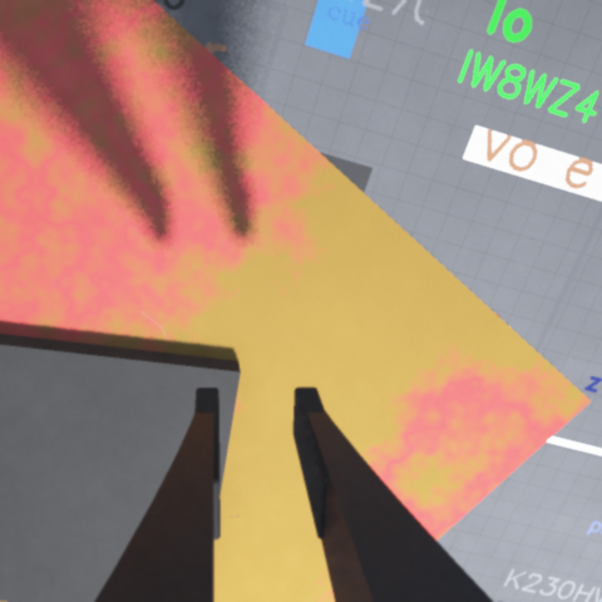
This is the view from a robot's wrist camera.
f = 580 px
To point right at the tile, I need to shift 0.07 m to the left and 0.05 m down.
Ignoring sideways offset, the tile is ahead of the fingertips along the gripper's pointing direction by 0.05 m.
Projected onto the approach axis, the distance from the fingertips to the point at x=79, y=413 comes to 0.05 m.
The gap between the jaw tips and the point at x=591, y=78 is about 0.15 m.
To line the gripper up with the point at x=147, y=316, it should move 0.03 m to the left and 0.00 m up.
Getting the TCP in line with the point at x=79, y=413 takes 0.06 m to the left and 0.03 m down.
